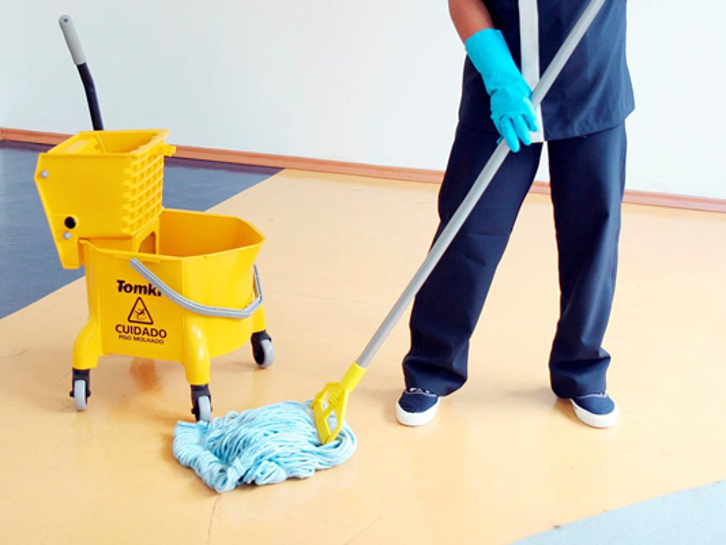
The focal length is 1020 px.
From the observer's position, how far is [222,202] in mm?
3374

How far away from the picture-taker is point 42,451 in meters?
1.84

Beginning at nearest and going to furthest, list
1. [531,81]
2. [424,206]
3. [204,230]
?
1. [531,81]
2. [204,230]
3. [424,206]

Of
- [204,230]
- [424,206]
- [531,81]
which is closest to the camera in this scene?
[531,81]

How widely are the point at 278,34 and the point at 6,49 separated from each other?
111 cm

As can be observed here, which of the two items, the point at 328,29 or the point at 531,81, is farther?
the point at 328,29

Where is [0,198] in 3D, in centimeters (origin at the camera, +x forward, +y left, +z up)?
(330, 118, 24)

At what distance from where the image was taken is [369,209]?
335cm

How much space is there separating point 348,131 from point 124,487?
2.21 metres

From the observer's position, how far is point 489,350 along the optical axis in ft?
7.68

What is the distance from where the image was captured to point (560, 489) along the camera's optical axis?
1.79 meters

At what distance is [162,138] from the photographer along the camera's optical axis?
2064 millimetres

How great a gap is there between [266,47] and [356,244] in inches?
42.1

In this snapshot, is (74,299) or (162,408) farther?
(74,299)

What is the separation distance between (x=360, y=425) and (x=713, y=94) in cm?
202

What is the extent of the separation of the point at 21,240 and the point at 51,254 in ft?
0.49

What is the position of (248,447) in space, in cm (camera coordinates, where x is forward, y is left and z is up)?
(177, 20, -31)

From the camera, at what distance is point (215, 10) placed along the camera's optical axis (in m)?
3.70

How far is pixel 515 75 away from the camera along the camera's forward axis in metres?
1.73

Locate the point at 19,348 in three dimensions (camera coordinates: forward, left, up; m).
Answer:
(2.25, 0.76, -0.17)

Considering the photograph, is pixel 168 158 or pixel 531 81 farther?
pixel 168 158

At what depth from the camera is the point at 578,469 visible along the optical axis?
1.86 m

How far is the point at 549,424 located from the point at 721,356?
573 millimetres
